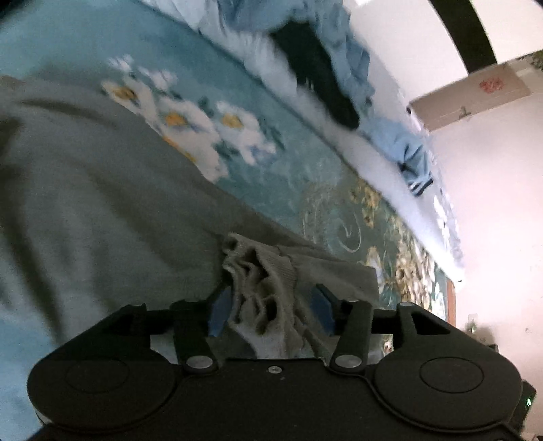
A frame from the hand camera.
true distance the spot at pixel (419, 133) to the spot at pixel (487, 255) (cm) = 136
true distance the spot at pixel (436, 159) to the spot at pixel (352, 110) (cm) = 128
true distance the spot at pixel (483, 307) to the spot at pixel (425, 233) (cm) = 160
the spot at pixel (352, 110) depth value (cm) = 38
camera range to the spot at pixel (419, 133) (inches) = 43
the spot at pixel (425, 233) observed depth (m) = 0.64
